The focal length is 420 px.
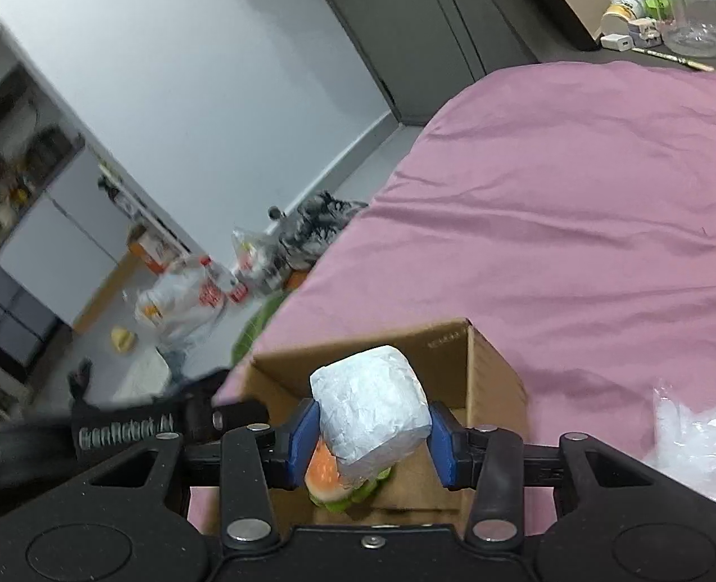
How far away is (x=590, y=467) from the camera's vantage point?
2.76 inches

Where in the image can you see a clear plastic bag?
(693, 432)

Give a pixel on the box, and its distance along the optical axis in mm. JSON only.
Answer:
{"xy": [490, 376], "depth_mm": 194}

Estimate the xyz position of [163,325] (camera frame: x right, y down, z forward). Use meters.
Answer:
(-0.637, 0.108, 1.266)

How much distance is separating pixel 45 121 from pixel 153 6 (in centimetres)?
164.3

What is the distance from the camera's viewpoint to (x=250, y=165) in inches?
52.03

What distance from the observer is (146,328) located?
1.260m

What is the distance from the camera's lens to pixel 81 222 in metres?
1.972

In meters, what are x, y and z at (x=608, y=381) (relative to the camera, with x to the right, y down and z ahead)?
(0.154, 0.055, 0.221)

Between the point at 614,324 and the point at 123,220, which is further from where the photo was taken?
the point at 123,220

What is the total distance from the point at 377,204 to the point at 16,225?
2.282m

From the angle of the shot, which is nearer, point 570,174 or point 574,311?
point 574,311

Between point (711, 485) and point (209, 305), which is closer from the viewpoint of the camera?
point (711, 485)

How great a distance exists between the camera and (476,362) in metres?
0.184

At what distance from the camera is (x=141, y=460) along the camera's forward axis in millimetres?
77

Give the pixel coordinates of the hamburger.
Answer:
(325, 472)

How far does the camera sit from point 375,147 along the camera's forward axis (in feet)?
5.234

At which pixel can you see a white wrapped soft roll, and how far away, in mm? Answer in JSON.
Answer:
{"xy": [370, 407], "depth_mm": 128}

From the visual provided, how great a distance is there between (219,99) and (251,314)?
2.294ft

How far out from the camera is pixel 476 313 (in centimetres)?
31.0

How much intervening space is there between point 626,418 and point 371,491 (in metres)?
0.169
